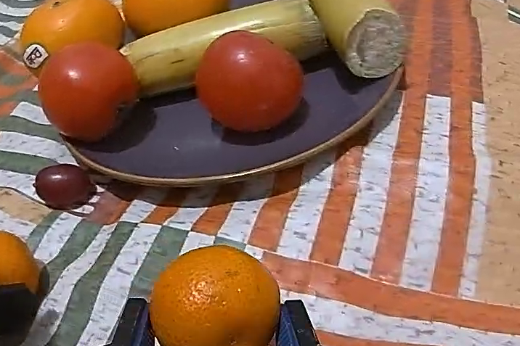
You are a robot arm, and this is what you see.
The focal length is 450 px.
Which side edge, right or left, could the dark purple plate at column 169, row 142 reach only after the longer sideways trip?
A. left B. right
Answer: B.
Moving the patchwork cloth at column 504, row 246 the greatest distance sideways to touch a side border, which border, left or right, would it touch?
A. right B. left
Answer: B.
